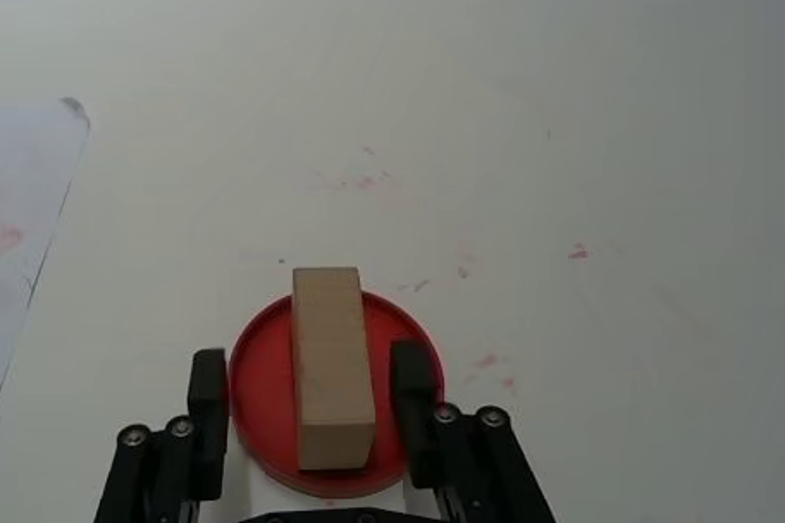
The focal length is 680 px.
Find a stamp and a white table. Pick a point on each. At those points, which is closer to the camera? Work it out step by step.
Stamp: pixel (327, 367), depth ≈ 16.5 cm
White table: pixel (517, 92), depth ≈ 29.5 cm
Depths: 16.5 < 29.5
Closer: stamp
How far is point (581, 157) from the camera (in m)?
0.270
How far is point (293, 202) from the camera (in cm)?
25.8
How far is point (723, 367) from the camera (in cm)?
21.0
